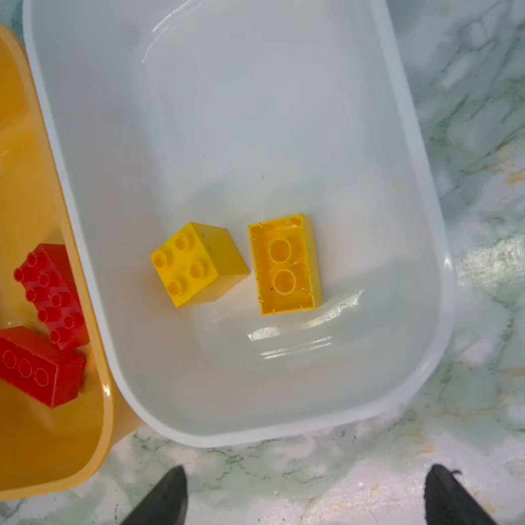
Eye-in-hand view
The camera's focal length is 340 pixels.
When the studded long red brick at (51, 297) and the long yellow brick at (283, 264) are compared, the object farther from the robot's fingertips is the studded long red brick.
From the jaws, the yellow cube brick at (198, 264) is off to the left as seen in the photo.
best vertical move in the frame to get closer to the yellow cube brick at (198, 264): up
